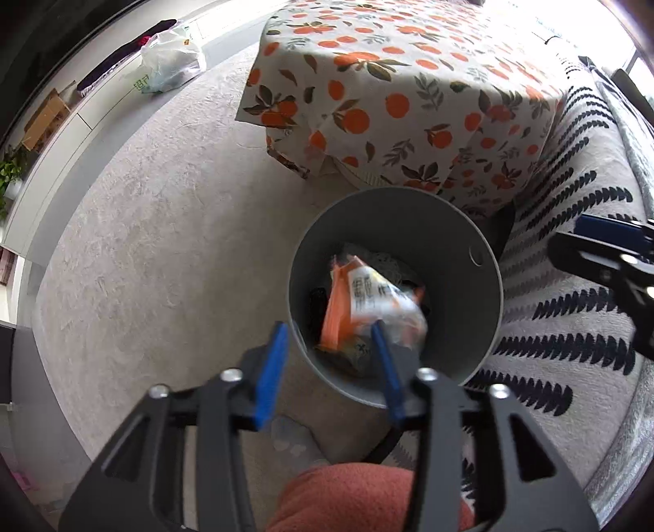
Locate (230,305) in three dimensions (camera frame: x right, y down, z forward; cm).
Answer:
(-21.5, 8.6, 51.5)

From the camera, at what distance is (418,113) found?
171mm

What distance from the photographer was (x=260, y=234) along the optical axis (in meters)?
0.56

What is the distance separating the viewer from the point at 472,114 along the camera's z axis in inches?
6.70

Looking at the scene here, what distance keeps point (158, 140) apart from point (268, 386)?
3.312 feet

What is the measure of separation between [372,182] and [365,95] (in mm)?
118

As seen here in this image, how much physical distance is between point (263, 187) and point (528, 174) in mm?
571

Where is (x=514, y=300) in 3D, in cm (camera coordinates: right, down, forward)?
(26.0, 4.8, 28.0)

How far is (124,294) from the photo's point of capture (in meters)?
0.53

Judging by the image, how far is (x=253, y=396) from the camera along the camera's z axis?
0.07 meters

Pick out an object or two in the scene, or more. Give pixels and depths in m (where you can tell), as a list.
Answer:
- clear plastic bag (172, 61)
- pale carpet (164, 246): 0.565 m
- round grey bin (482, 319): 0.243 m
- table (409, 102): 0.163 m

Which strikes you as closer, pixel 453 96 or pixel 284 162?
pixel 453 96

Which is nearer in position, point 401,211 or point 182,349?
point 401,211

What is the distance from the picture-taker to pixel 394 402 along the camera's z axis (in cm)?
7.0

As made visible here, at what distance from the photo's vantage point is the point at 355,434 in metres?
0.39

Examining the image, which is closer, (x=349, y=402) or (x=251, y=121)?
(x=251, y=121)

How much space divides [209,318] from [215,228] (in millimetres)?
216

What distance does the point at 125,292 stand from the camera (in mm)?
535
